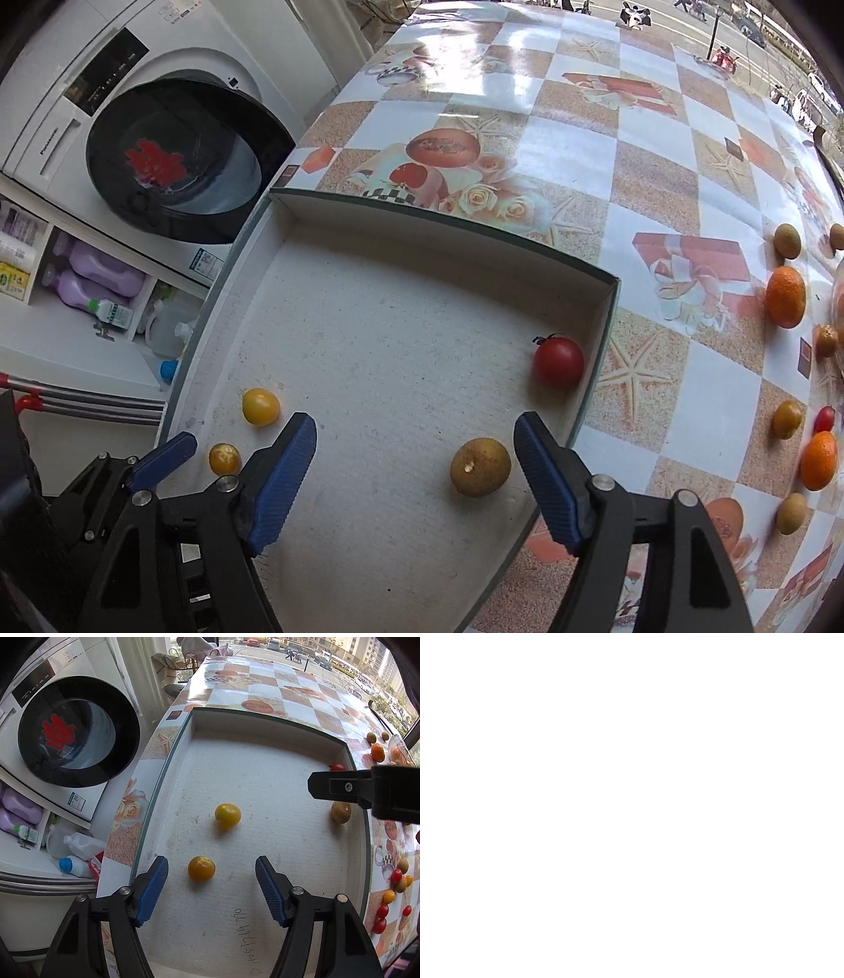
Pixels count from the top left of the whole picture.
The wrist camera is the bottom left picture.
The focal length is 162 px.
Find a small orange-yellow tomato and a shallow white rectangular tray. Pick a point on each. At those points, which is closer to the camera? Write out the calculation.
Small orange-yellow tomato: pixel (201, 868), depth ≈ 11.6 cm
Shallow white rectangular tray: pixel (263, 726), depth ≈ 16.8 cm
Comparison: 11.6 < 16.8
Closer: small orange-yellow tomato
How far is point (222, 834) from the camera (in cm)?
14.3
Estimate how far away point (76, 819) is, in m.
0.640
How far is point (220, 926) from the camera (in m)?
0.115
